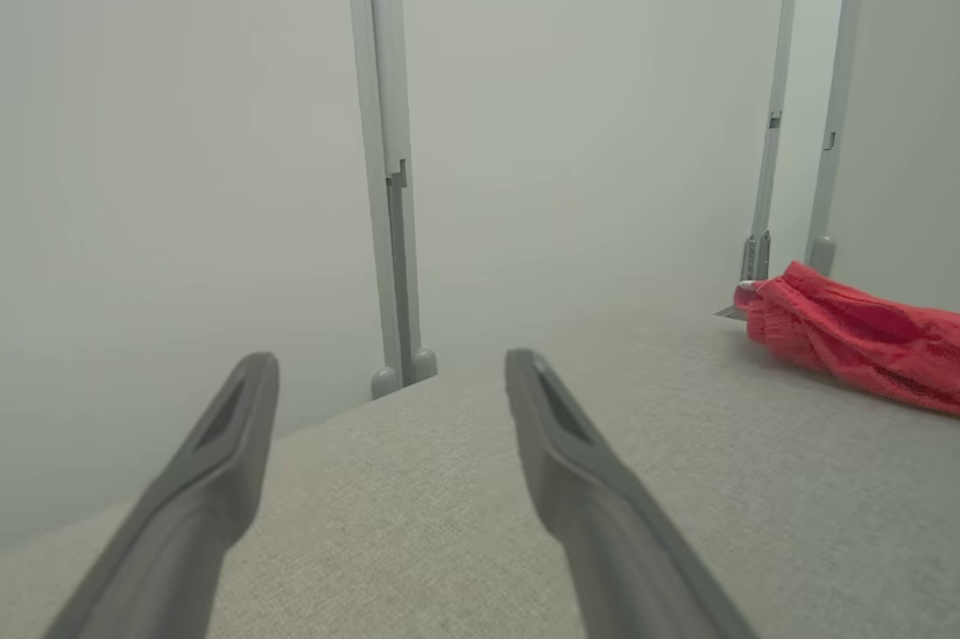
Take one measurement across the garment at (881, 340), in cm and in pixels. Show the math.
True span ≈ 5.7 cm
Edge pixels: (867, 393), (893, 302)
Span in pixels = √((893 − 867)² + (393 − 302)²) = 95 px
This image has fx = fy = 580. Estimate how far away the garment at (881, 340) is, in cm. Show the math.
Distance from the camera = focal length × true span ÷ span in pixels = 580 × 5.7 ÷ 95 = 34.8 cm
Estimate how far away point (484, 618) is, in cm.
21.0
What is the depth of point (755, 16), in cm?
104.9
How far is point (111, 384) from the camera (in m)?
0.549
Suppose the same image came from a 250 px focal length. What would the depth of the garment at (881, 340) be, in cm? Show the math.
Distance from the camera = focal length × true span ÷ span in pixels = 250 × 5.7 ÷ 95 = 15.0 cm
